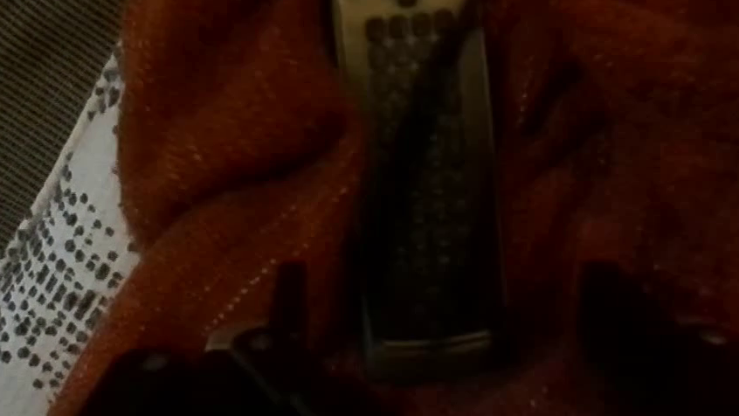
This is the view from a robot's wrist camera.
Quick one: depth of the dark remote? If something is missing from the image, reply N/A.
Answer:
around 0.196 m
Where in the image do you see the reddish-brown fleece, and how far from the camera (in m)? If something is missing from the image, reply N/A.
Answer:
[238, 156], 0.184 m
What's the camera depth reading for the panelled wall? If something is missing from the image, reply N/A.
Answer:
N/A
